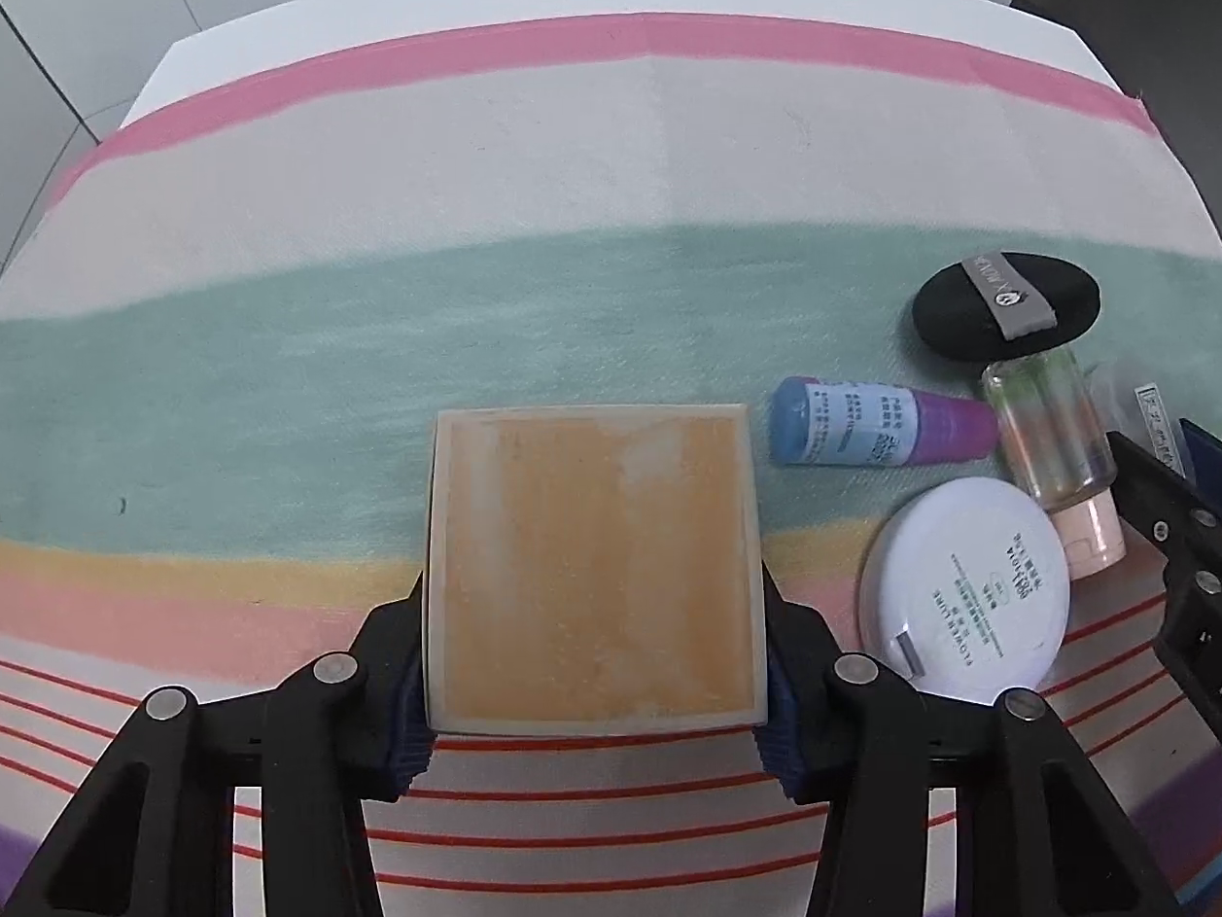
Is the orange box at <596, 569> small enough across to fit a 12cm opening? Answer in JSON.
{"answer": true}
